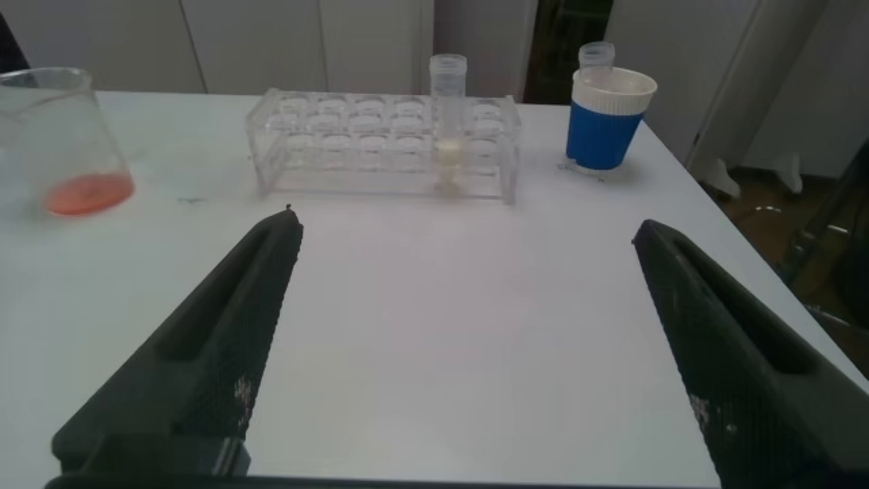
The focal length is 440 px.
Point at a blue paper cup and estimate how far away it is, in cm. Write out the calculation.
Position in the image: (607, 107)
Opposite edges: (606, 170), (617, 69)
Size in pixels = √((617 - 606)² + (170 - 69)²) = 102 px
Real size ≈ 9.8 cm
Distance from the camera = focal length · real size / size in pixels = 440 · 9.8 / 102 = 42.3 cm
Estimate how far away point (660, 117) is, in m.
1.516
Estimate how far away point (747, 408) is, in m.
0.077
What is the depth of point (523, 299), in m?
0.320
